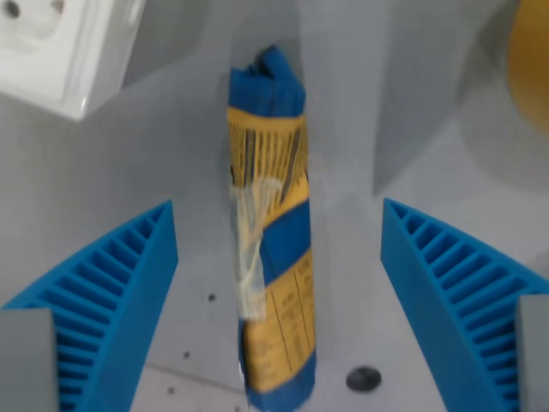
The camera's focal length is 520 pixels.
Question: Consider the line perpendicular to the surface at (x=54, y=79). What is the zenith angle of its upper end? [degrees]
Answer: 6 deg

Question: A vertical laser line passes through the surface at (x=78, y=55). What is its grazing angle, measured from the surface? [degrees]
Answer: 63 deg

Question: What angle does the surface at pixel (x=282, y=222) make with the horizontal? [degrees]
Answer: 47 deg

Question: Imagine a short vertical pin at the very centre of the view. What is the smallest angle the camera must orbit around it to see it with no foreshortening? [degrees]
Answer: 65 deg

